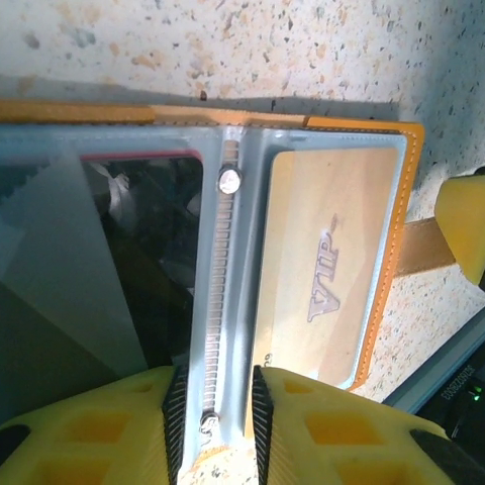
Direction to move the gripper sideways, toward the beige card @ (319, 202): right.
The horizontal direction the card holder @ (404, 192) must move in the image to reach the beige card @ (319, 202) is left.
